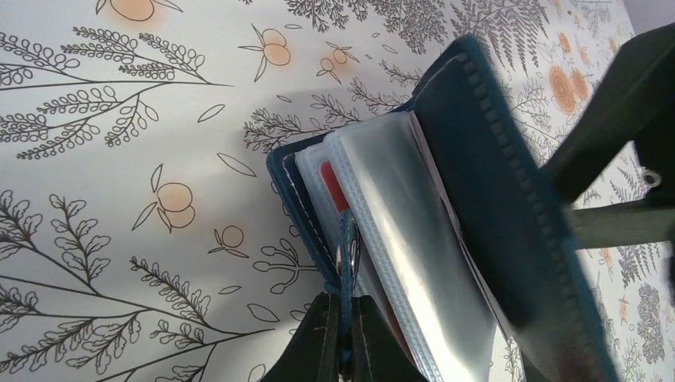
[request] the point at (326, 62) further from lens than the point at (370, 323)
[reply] yes
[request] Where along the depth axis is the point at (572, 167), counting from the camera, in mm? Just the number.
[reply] 90
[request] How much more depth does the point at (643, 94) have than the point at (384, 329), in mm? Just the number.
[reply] 21
